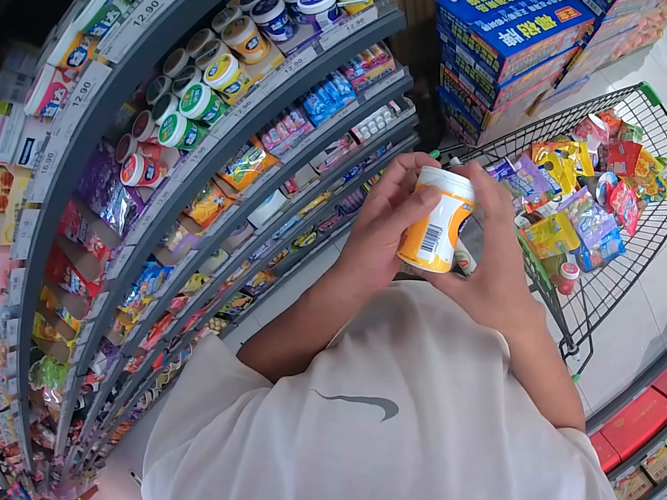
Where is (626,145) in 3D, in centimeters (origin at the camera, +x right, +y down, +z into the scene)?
(79.5, -33.8, 56.3)

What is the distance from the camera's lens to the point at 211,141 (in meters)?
0.460

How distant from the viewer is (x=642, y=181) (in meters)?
0.561

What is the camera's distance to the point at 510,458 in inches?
6.50

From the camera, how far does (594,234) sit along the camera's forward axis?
60.0 centimetres

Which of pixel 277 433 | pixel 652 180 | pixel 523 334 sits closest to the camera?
pixel 277 433

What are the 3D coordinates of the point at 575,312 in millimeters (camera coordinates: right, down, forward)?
(581, 143, 589)

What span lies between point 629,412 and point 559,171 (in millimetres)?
1203

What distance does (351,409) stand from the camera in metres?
0.210

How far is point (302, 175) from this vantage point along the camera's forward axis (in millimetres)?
903

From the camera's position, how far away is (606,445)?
75.0cm

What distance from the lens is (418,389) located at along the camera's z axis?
237 mm

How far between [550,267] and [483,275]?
2.105 ft

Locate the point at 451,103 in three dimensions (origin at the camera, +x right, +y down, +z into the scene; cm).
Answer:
(35.6, -49.0, 89.5)

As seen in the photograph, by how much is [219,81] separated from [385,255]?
1.136 feet

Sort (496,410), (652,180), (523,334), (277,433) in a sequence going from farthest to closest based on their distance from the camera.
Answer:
(652,180) → (523,334) → (496,410) → (277,433)

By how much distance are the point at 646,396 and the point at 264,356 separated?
1.618 metres

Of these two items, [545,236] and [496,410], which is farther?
[545,236]

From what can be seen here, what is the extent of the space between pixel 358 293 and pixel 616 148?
893 mm

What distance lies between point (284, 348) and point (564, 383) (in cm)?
33.3

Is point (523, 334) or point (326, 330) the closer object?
point (523, 334)

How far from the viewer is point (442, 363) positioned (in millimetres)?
268

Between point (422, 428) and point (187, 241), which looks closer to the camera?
point (422, 428)
